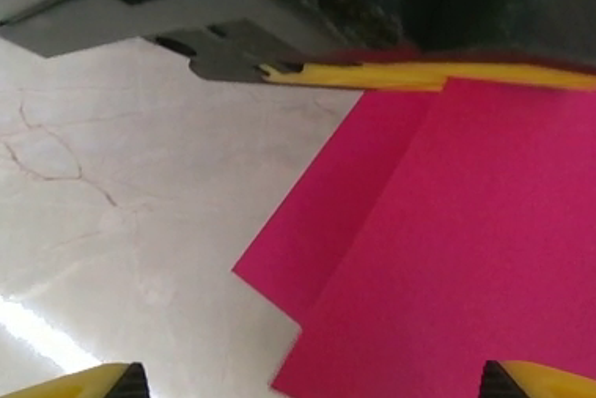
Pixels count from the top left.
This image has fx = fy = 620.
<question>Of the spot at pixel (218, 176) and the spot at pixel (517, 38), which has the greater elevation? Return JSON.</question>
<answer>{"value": "spot at pixel (517, 38)"}</answer>
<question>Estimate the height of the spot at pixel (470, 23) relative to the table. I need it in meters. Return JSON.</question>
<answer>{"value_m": 0.088}</answer>
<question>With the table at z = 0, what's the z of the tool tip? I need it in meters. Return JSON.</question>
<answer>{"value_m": 0.051}</answer>
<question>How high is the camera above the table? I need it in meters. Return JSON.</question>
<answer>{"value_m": 0.147}</answer>
